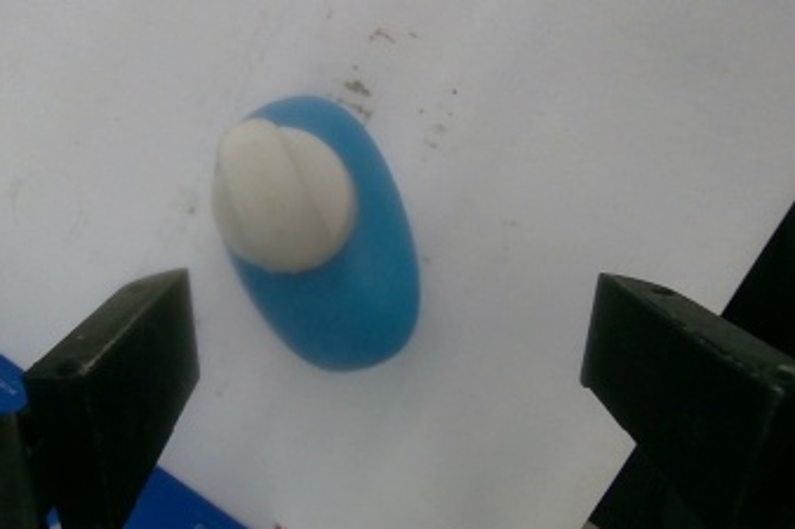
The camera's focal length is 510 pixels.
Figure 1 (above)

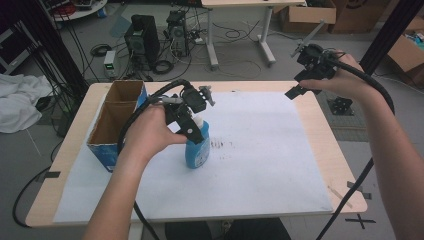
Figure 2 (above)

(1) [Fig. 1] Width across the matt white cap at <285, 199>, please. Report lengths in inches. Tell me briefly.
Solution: 1.2 inches, roughly.
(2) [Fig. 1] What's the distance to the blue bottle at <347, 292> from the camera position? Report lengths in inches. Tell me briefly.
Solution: Roughly 5.3 inches.
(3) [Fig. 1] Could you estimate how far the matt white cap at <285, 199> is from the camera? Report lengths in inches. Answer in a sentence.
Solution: It's roughly 4.3 inches from the lens.
